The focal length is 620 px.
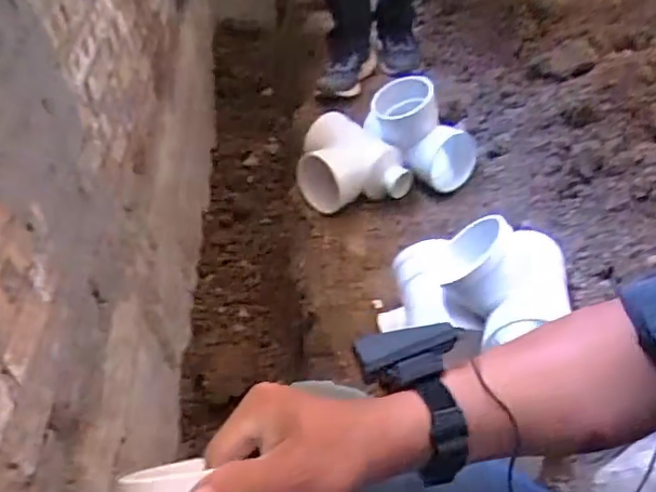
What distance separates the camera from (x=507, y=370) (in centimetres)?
42.4

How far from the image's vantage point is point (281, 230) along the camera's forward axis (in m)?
1.405

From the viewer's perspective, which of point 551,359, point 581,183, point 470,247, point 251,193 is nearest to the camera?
point 551,359

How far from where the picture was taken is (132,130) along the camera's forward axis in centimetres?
123.7

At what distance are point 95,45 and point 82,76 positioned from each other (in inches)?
4.35

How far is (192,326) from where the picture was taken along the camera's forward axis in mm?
1327

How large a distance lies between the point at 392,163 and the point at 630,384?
2.642 feet

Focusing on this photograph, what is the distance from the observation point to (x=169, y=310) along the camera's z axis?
3.972ft

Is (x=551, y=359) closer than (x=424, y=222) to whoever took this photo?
Yes

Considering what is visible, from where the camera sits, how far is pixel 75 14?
100.1 cm

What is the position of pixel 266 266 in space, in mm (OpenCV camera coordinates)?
(-142, 47, 1423)

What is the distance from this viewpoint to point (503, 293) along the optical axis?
30.66 inches

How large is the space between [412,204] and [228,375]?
0.494 m

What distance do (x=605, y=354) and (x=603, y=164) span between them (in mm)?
664

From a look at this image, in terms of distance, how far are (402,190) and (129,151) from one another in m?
0.535

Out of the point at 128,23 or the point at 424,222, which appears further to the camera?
the point at 128,23

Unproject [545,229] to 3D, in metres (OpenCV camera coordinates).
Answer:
(0.361, -0.027, 1.026)

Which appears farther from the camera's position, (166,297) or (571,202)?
(166,297)

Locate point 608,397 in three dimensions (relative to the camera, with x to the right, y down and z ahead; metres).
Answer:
(0.189, 0.102, 0.414)

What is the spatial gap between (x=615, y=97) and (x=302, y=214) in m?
0.605

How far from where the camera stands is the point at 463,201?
118.0cm

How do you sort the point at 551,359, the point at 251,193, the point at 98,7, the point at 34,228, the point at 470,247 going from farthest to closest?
the point at 251,193, the point at 98,7, the point at 470,247, the point at 34,228, the point at 551,359

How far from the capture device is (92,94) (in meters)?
1.053
